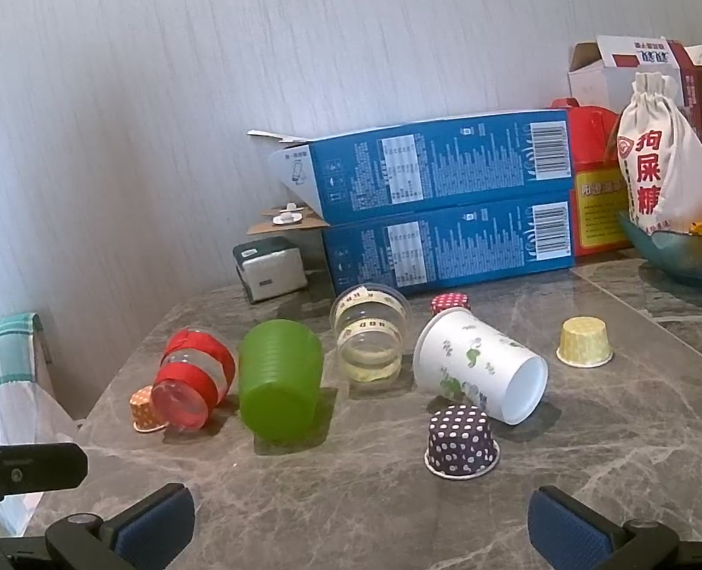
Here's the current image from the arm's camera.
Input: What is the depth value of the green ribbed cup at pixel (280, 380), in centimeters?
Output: About 36.1 centimeters from the camera.
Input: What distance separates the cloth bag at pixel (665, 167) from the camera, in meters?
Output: About 0.464 meters from the camera.
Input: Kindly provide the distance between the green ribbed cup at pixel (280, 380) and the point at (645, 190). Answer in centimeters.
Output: Close to 41.1 centimeters.
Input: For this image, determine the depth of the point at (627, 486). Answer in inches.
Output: Somewhere near 10.0 inches.
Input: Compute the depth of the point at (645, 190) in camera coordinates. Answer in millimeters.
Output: The depth is 484 millimeters.
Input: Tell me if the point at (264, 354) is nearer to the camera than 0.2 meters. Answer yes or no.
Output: No
